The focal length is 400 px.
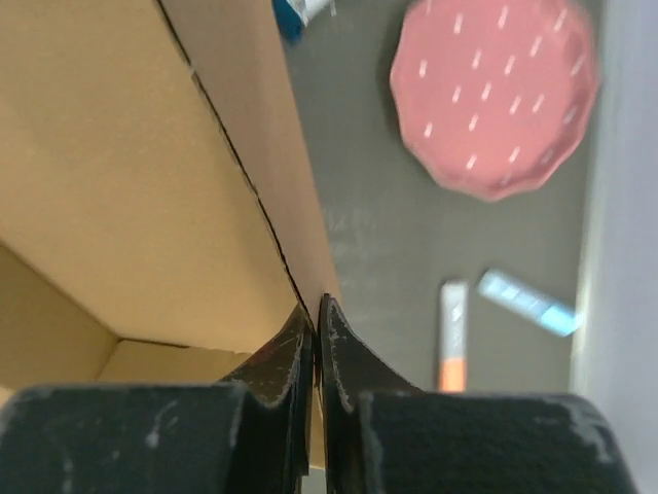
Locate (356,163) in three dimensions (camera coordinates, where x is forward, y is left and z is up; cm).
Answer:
(35.9, -2.4, 7.8)

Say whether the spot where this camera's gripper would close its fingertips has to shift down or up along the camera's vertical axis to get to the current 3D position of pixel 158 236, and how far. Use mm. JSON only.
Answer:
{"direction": "up", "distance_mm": 27}

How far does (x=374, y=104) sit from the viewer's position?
354 millimetres

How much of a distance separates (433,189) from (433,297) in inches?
4.10

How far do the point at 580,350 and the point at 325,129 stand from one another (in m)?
0.361

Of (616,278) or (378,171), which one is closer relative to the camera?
(378,171)

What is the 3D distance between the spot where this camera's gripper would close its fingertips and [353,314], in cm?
23.5

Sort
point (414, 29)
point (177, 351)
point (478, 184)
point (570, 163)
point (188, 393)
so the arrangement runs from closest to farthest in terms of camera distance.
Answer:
point (188, 393)
point (177, 351)
point (414, 29)
point (478, 184)
point (570, 163)

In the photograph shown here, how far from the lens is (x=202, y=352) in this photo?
0.278m

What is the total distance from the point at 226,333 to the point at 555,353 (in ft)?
1.177

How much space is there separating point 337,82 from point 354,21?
0.053m

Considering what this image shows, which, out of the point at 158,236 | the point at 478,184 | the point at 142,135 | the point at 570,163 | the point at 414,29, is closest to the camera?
the point at 142,135

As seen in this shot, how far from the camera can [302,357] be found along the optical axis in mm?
95

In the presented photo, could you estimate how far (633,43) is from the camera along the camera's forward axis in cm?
39.4

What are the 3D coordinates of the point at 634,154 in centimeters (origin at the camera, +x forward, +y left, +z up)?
(40.8, -31.4, 9.8)

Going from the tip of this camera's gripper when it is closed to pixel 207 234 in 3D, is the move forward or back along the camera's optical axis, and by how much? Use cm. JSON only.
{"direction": "forward", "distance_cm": 3.8}

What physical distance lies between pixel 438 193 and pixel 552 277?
157 millimetres

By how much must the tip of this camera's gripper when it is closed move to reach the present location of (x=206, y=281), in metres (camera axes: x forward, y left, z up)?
(0.068, 0.062, 0.004)

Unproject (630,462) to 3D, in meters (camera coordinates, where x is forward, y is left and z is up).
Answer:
(0.457, -0.346, -0.243)

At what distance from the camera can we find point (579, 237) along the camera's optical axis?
0.414 meters

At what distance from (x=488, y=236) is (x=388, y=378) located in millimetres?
348

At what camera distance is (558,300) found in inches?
16.47

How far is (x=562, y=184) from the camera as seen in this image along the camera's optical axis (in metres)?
0.401

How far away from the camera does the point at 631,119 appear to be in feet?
1.327

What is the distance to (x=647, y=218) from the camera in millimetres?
408

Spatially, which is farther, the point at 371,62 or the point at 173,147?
the point at 371,62

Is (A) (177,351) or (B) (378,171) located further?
(B) (378,171)
